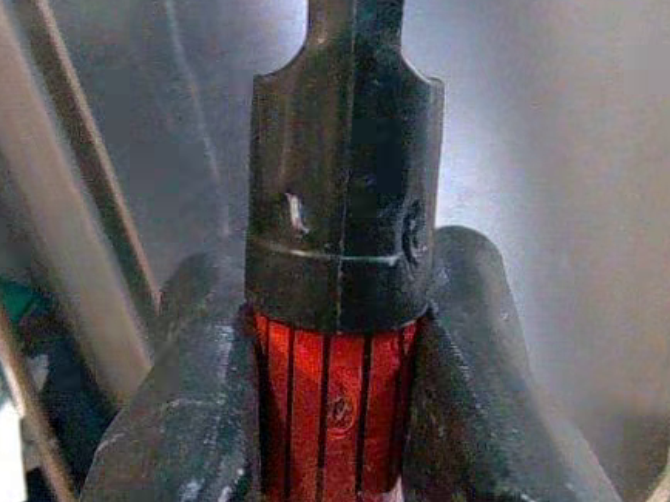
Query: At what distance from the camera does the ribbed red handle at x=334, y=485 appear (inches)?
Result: about 3.1 in
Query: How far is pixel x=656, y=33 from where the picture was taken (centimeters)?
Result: about 49.7 cm
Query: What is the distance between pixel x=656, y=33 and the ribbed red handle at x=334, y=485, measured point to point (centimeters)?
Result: about 51.8 cm
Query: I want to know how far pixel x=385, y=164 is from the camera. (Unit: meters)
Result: about 0.065 m
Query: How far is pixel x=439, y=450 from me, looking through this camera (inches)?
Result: about 2.7 in
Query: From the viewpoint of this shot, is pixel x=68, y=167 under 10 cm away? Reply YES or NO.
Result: NO
